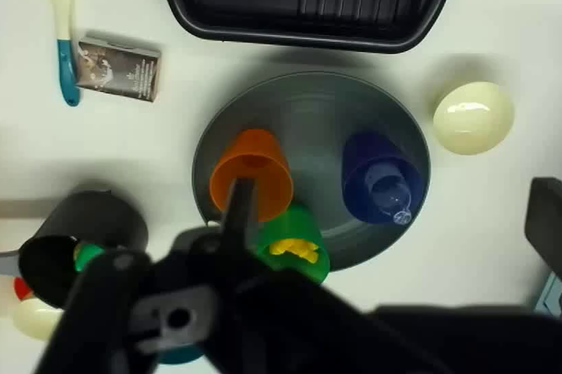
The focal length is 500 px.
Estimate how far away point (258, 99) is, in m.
0.507
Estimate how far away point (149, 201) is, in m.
0.579
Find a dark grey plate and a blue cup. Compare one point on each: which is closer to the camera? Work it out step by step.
Dark grey plate: at (314, 107), depth ≈ 52.1 cm
Blue cup: at (383, 188), depth ≈ 46.2 cm
Compare the depths: 46.2 < 52.1
Closer: blue cup
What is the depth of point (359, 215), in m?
0.469
